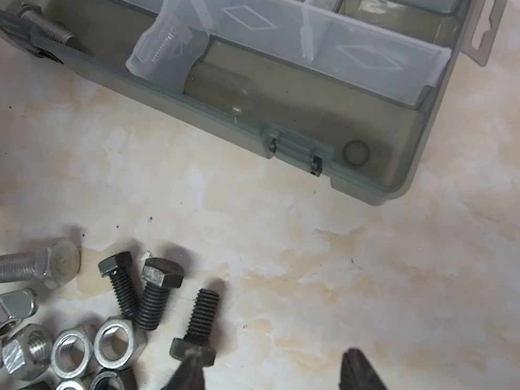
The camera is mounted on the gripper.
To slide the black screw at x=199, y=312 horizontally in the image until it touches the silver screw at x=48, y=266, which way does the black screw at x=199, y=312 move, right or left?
Left.

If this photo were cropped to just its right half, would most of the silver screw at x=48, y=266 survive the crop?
No.

